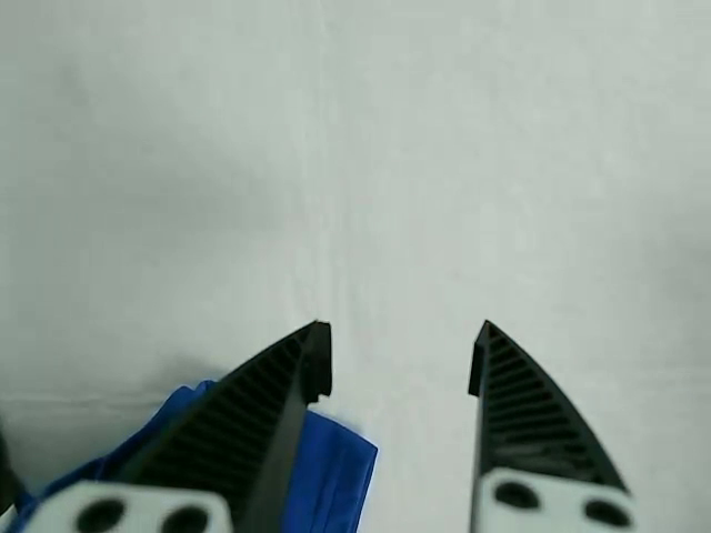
[request] What depth would a depth sensor at the camera report for pixel <562, 362>?
a. 0.107 meters b. 0.214 meters
[reply] b
[request] Find the distance between pixel <89, 294> and the camera.
a. 0.236 meters b. 0.400 meters c. 0.681 meters
[reply] a
[request] Is pixel <151, 261> nearer the camera than pixel <600, 62> is?
a. No b. Yes
[reply] a
[request] Does the camera see pixel <42, 425> from a shorter distance than pixel <630, 370>?
a. Yes b. No
[reply] b
[request] Give me the depth of pixel <578, 344>.
a. 0.321 meters b. 0.212 meters c. 0.486 meters
[reply] b
[request] How much distance lies between pixel <600, 62> and pixel <562, 362>, point to point?
a. 0.057 meters b. 0.122 meters
[reply] b
